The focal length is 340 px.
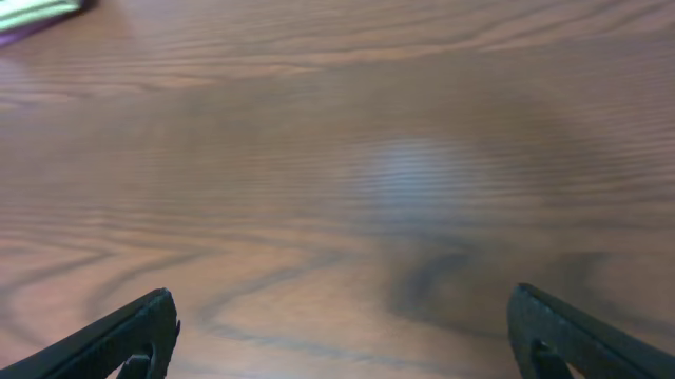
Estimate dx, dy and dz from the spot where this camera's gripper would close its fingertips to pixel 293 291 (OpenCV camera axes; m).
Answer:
(-0.027, 0.035, 0.137)

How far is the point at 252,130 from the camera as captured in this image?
0.31 m

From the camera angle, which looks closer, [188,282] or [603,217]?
[603,217]

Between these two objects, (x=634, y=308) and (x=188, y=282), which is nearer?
(x=634, y=308)

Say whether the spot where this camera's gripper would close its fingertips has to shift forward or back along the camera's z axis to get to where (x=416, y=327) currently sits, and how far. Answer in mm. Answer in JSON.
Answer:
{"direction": "forward", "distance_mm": 111}

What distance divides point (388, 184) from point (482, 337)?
0.377 ft

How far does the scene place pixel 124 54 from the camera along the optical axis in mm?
406

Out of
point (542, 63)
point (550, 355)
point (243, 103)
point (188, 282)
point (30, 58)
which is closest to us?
point (550, 355)

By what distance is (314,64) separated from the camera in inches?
12.93

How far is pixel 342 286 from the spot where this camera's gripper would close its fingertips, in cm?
13.5

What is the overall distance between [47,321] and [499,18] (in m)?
0.45

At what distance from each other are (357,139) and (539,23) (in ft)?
0.62

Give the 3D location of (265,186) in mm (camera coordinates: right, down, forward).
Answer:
(-56, -1, 275)

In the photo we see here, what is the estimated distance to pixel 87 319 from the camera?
25.5 cm

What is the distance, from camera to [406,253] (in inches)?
8.96

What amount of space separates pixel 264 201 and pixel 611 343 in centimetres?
23.3

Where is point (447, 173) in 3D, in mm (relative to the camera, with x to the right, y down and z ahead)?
(82, -11, 248)

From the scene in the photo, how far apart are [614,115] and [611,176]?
0.05m

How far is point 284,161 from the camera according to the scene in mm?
283

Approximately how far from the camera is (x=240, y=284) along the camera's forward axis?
0.24m

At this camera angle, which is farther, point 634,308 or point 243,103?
point 243,103

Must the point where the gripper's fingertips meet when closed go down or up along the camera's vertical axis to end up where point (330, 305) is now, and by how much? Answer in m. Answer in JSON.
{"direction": "down", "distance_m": 0.042}

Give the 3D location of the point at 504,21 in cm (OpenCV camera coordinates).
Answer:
(15.2, -14.9, 30.3)

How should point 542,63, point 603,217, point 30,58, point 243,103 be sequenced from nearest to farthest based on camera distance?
1. point 603,217
2. point 542,63
3. point 243,103
4. point 30,58

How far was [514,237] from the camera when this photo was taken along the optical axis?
0.22 m

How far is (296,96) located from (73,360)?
277 mm

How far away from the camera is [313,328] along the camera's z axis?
0.714 ft
